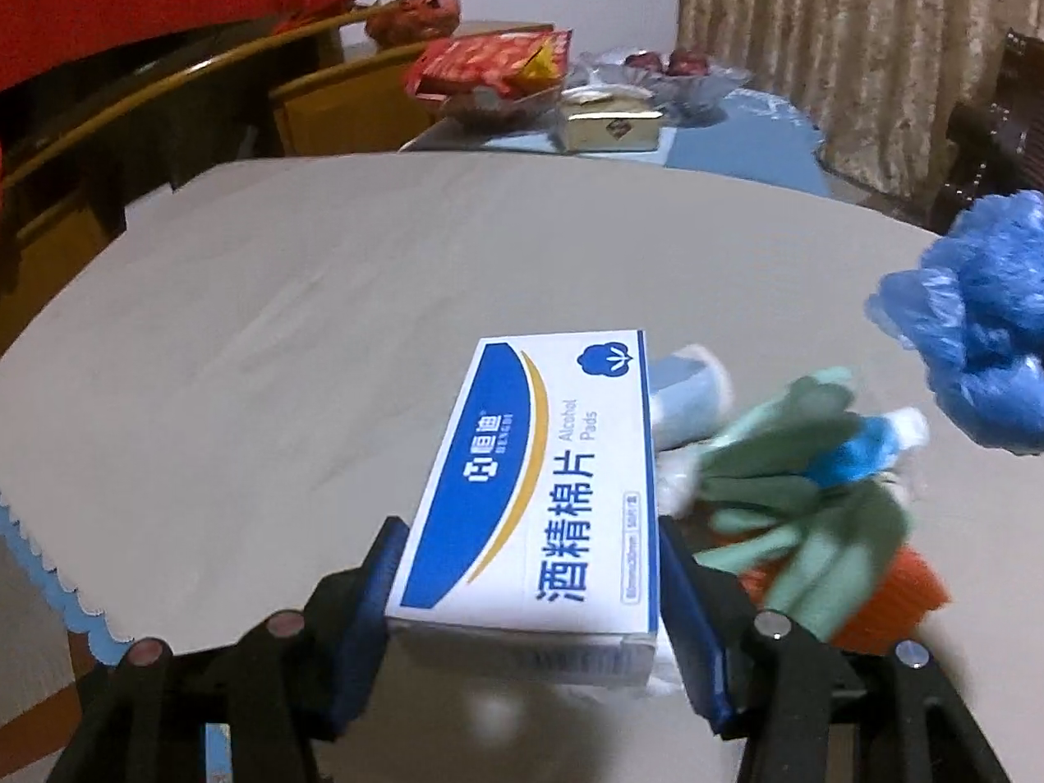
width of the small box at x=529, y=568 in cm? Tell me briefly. Close to 5.3 centimetres.
